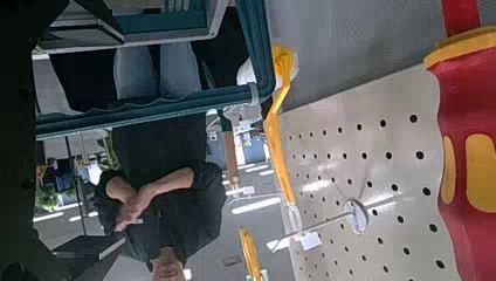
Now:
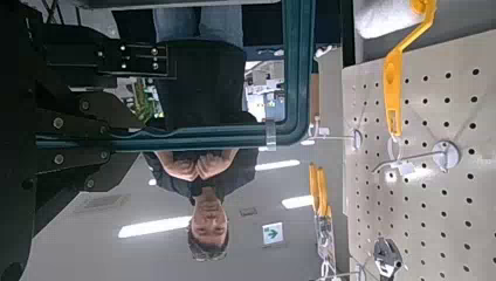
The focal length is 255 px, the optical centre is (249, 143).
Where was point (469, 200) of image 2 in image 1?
[386, 269]
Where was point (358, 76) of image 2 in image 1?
hidden
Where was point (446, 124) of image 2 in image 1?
[349, 182]
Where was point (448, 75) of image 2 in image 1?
[341, 129]
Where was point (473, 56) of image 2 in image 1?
[354, 111]
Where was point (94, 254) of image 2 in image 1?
out of view
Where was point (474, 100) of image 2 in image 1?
[364, 156]
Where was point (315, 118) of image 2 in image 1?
[234, 180]
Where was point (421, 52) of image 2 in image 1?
[316, 105]
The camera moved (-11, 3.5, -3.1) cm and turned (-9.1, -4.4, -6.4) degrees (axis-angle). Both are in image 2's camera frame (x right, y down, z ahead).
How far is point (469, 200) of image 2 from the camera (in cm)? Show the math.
Match in image 1: (386, 269)
Lens distortion: small
Without the rotation = (386, 269) rotated by (9.1, 4.4, 6.4) degrees = (389, 241)
Disparity in x = 389 - 469 = -80 px
Pixels from centre = 389 - 249 = 140 px
Depth = (focal length * move right - pixels from centre * move ahead) / disparity = (255 * (-11) - 140 * (-3.1)) / (-80) = (-2805 - (-434)) / (-80) = -2371 / (-80) = 29.6 cm
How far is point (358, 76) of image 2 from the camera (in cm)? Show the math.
Match in image 1: hidden, so can't triangulate
Estimated depth ~ 44.8 cm
